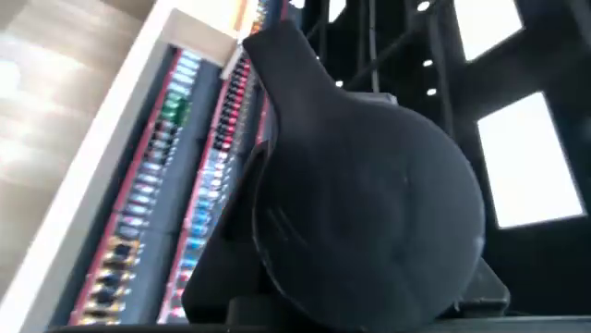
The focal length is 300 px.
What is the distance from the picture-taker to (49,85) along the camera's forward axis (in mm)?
566

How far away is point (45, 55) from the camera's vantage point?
58.3 cm

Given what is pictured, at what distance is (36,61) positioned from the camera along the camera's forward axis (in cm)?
57.0

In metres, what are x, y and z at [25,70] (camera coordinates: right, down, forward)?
(-0.498, -0.173, 0.553)

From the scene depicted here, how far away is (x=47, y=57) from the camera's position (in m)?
0.583

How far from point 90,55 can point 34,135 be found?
21.9 cm

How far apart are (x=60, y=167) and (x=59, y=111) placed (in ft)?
0.393

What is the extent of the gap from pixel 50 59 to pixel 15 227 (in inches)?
13.18

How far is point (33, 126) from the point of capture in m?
0.525

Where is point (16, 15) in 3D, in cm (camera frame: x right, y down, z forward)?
(-54.2, -29.0, 58.3)

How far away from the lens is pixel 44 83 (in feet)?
1.845

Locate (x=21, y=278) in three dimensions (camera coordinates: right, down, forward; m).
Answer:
(-0.293, 0.124, 0.320)

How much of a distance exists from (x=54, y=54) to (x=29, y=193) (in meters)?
0.296

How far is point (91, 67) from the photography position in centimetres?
62.7

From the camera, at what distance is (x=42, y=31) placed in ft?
1.960

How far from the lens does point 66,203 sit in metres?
0.367
